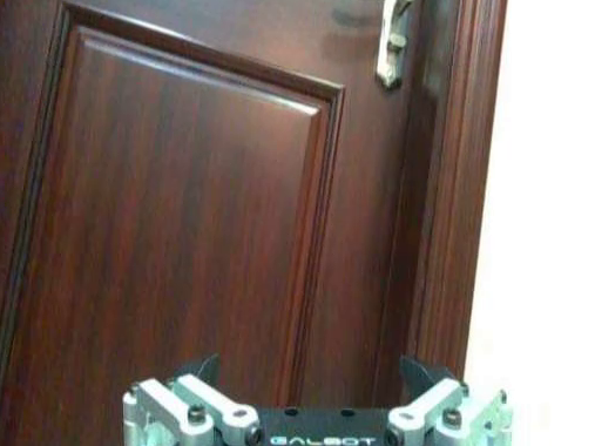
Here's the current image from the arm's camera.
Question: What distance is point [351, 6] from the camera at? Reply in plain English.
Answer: 64.8 centimetres from the camera.

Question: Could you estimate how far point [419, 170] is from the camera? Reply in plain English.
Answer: 57.4 centimetres or so.

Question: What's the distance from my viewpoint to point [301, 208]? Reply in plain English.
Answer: 61.4 centimetres, roughly.

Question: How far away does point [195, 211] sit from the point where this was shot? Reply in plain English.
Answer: Approximately 58.9 centimetres.

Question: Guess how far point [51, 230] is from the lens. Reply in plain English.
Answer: Around 55.4 centimetres.

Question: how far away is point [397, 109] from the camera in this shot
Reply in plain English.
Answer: Roughly 64.9 centimetres from the viewpoint.

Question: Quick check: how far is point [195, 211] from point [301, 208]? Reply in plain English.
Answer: It's about 16.6 centimetres.

